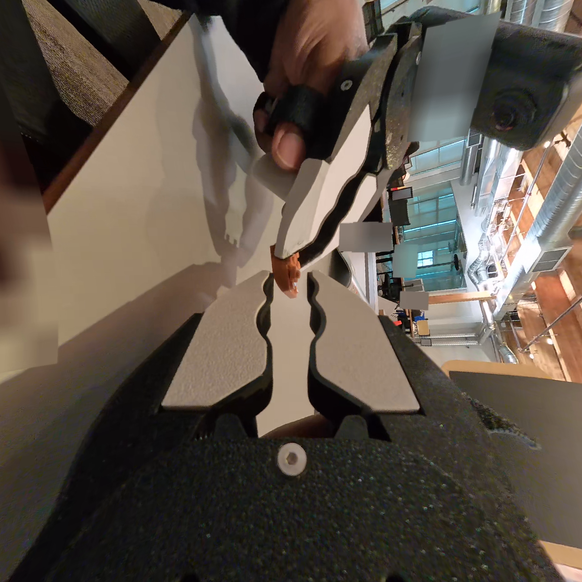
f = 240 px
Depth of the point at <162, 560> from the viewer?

Approximately 38 mm.

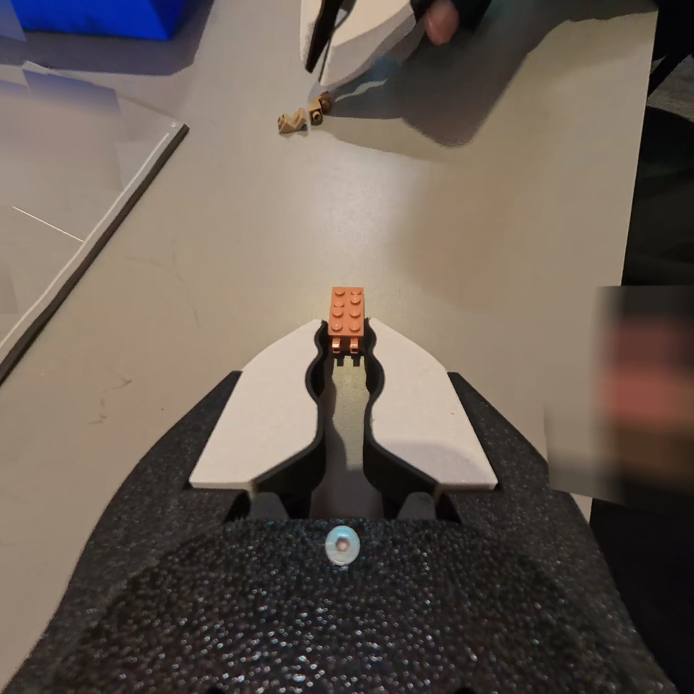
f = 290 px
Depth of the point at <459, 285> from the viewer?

Approximately 154 mm.

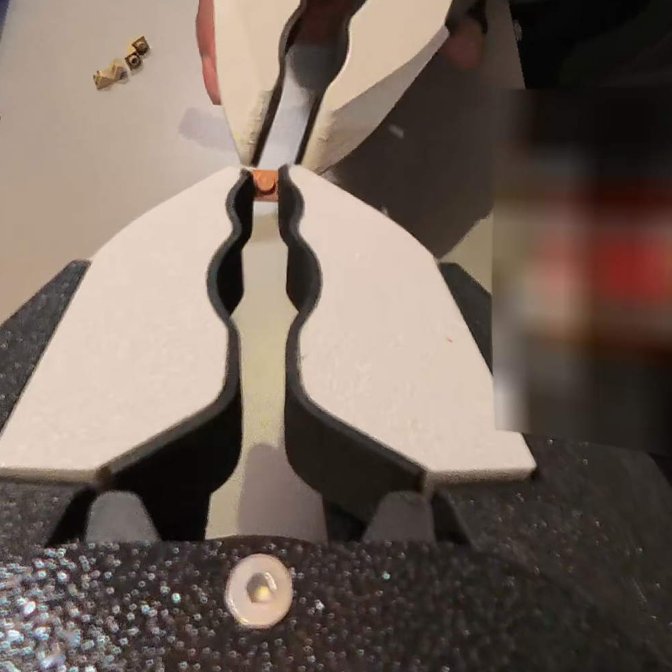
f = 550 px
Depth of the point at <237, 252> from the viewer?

Approximately 98 mm.

